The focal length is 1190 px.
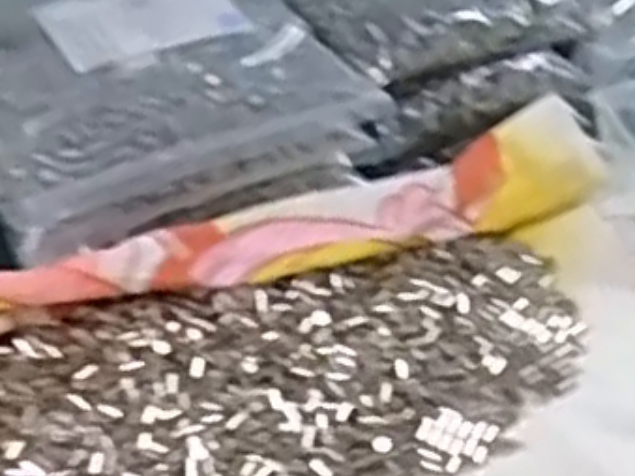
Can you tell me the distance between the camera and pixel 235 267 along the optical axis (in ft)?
1.993

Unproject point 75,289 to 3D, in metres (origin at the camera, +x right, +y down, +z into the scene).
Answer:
(-0.116, 0.025, 0.583)

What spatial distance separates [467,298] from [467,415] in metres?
0.077

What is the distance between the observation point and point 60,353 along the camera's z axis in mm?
590

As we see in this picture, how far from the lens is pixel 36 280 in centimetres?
57.6

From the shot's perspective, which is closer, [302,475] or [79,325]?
[302,475]

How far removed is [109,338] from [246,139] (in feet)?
0.395

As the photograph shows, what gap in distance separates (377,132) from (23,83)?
0.186 metres

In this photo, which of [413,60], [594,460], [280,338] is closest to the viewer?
[594,460]

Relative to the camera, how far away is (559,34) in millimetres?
702

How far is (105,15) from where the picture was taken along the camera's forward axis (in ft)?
2.120

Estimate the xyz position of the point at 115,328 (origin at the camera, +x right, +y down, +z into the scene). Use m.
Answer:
(-0.100, 0.045, 0.598)

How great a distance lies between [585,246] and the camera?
2.158 ft

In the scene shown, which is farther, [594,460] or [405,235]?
[405,235]

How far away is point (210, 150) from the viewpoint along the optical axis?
606 mm

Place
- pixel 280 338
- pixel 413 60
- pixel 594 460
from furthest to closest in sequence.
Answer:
pixel 413 60
pixel 280 338
pixel 594 460

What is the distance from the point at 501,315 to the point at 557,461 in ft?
0.326

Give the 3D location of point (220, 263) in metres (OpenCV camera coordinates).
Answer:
(-0.049, 0.013, 0.606)

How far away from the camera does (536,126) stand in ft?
2.205

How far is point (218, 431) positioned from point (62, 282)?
0.106 metres

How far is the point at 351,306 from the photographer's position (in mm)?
612

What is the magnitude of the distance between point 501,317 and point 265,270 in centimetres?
12.5

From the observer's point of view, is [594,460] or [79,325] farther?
[79,325]
